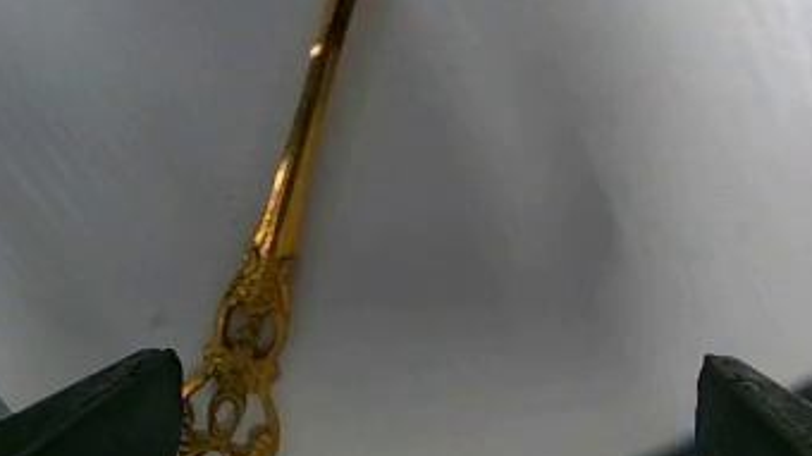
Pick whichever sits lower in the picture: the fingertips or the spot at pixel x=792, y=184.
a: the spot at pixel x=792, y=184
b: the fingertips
b: the fingertips

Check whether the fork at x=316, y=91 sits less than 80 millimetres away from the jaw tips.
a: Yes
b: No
a: Yes

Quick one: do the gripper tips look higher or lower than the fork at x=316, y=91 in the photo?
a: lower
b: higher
a: lower

